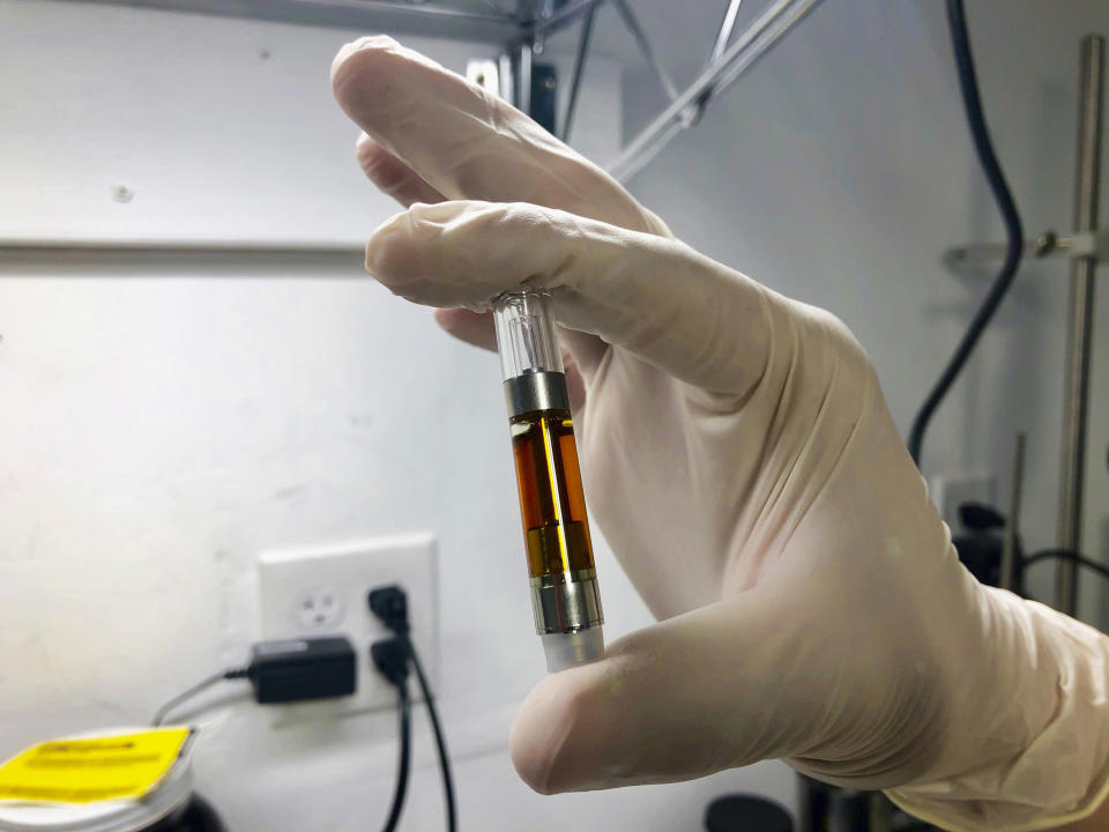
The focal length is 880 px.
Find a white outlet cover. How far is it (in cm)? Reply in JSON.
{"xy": [345, 610], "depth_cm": 58.1}
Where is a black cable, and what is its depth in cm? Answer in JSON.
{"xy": [195, 691], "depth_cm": 54.9}
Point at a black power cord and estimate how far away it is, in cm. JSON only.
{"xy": [285, 673], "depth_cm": 55.0}
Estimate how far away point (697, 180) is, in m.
0.659
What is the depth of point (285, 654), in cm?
55.3
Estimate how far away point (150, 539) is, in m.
0.541
